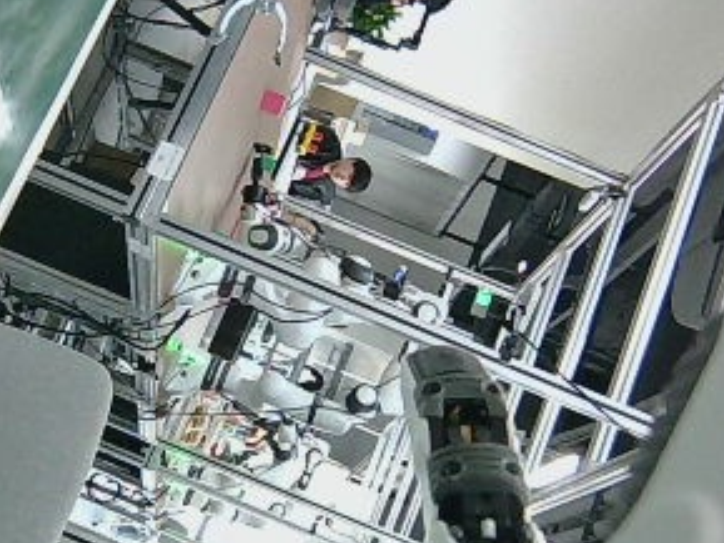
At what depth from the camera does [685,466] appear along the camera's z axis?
0.265 feet

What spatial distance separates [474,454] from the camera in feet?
0.656

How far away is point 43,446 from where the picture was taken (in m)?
1.748

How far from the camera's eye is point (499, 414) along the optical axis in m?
0.209
